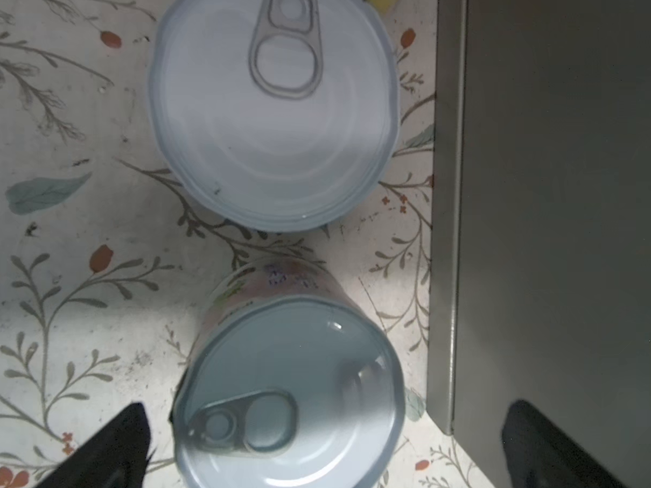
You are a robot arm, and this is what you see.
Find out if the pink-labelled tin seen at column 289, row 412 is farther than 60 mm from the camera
Yes.
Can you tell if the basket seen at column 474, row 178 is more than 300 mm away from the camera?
I can't find the basket in this picture.
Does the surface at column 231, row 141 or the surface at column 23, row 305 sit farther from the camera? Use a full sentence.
Of the surface at column 231, row 141 and the surface at column 23, row 305, the more remote from the camera is the surface at column 23, row 305.
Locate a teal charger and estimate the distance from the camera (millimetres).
I can't tell, because I don't see any teal charger.
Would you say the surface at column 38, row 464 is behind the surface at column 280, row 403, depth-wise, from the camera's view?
Yes.
